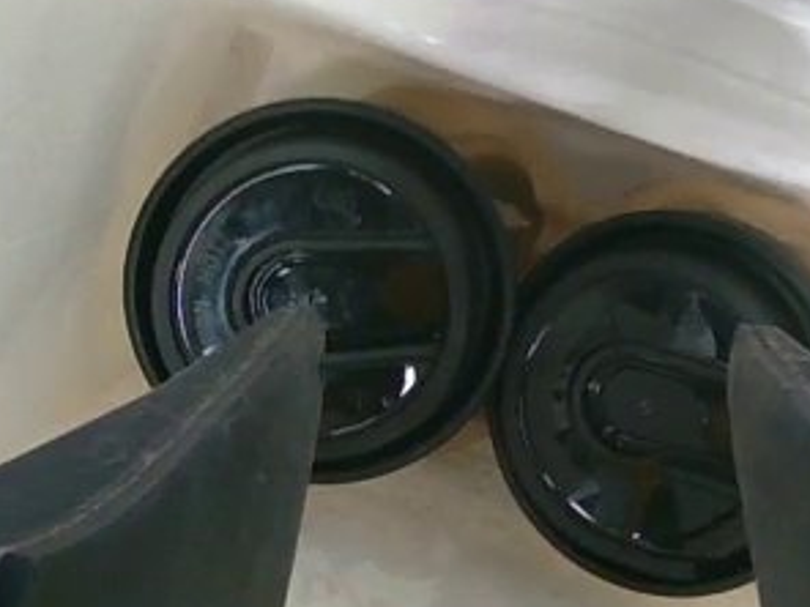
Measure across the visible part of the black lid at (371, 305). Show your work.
True size ~ 8.3 cm
Edge pixels: (163, 178), (490, 377)
Size in pixels = sqrt((490 - 163)**2 + (377 - 178)**2) = 383 px
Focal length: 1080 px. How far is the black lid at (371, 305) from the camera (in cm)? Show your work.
Depth = focal length * true size / size in pixels = 1080 * 8.3 / 383 = 23.4 cm
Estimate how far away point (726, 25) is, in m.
0.129
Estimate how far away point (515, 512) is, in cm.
28.9
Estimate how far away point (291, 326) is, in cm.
13.9
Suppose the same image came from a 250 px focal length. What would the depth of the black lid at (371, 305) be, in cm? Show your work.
Depth = focal length * true size / size in pixels = 250 * 8.3 / 383 = 5.4 cm
